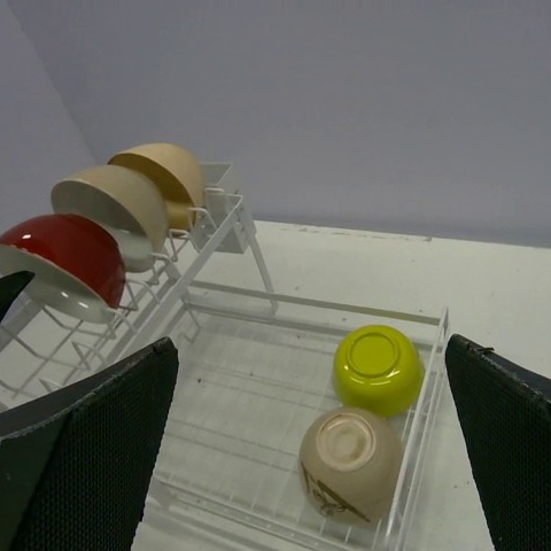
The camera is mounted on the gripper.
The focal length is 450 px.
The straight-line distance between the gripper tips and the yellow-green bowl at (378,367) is 0.37 metres.
